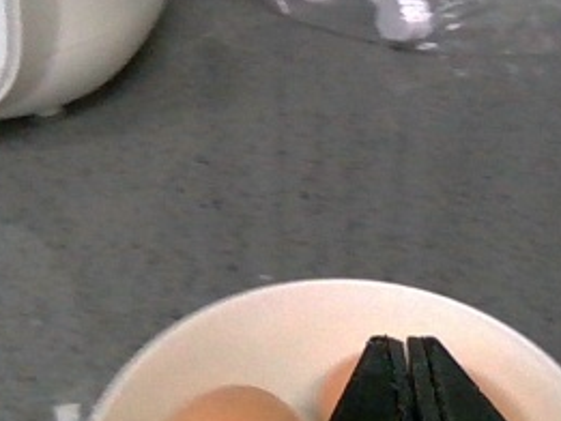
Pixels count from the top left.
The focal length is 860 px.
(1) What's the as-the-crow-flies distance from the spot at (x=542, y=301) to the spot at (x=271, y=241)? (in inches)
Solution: Approximately 4.0 in
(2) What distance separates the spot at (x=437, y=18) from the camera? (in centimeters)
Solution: Approximately 44.9 cm
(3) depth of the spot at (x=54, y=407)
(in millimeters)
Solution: Approximately 261 mm
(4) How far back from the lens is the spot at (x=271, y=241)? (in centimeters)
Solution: Approximately 32.6 cm
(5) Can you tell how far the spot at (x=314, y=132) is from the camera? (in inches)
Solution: Approximately 15.5 in
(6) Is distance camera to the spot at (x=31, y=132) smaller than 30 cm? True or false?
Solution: False
